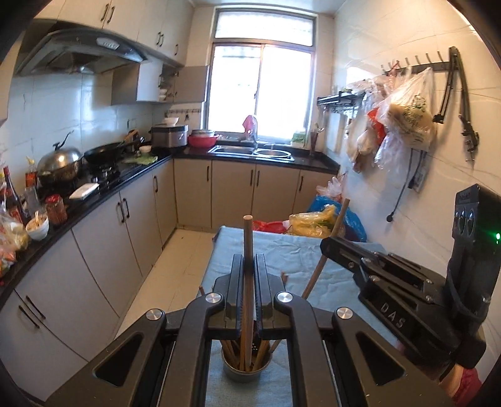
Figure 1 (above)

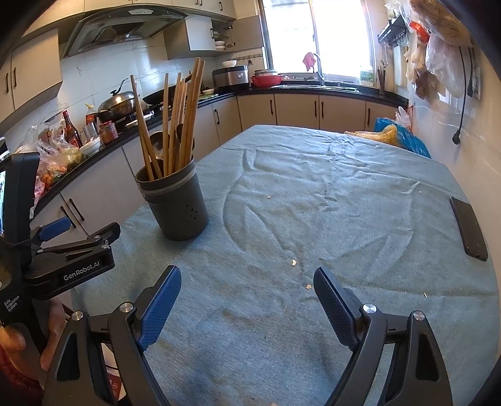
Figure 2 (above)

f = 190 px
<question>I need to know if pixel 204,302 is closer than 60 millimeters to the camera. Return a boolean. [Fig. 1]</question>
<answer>False</answer>
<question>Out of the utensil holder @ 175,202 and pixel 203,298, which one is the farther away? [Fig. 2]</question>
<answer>The utensil holder @ 175,202</answer>
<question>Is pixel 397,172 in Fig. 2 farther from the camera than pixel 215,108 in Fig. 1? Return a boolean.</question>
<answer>False</answer>
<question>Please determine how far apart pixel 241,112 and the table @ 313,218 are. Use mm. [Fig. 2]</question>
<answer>1607 millimeters</answer>
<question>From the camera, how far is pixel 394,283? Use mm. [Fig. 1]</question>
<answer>88 millimeters</answer>
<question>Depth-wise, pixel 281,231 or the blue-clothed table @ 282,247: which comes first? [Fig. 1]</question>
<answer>The blue-clothed table @ 282,247</answer>
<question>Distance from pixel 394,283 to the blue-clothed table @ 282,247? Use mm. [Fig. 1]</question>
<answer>574 millimeters</answer>
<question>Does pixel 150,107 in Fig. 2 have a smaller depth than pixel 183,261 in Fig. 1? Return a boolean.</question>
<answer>True</answer>
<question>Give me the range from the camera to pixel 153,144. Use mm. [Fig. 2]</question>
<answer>229 millimeters</answer>
